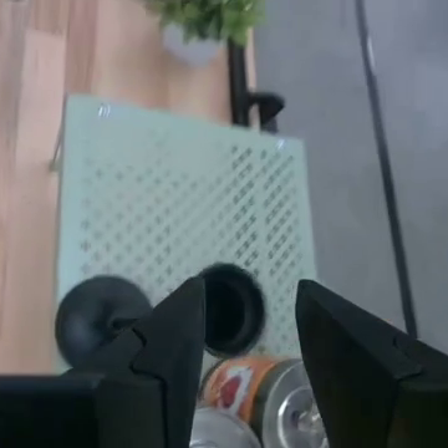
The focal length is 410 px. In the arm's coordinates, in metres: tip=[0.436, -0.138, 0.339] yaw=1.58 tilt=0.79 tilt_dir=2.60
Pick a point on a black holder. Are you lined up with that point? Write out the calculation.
Black holder: pixel (103, 316)
Going straight down, the gripper lands at: (99, 326)
Error right in the image ≈ 0.002 m
Error up in the image ≈ 0.006 m
Image right, in the arm's axes = (cos(yaw), sin(yaw)) = (cos(1.58), sin(1.58)) = (-0.009, 1.000)
Image up, in the arm's axes = (-sin(yaw), cos(yaw)) = (-1.000, -0.009)
Move = error right × image right + error up × image up = 0.002 × (-0.009, 1.000) + 0.006 × (-1.000, -0.009) = (-0.006, 0.002) m
Target = tip + move = (0.436, -0.138) + (-0.006, 0.002) = (0.430, -0.136) m
Length of the move = √((-0.006)² + 0.002²) = 0.006 m
Lined up (within 0.02 m)? 0.006 < 0.02, so yes
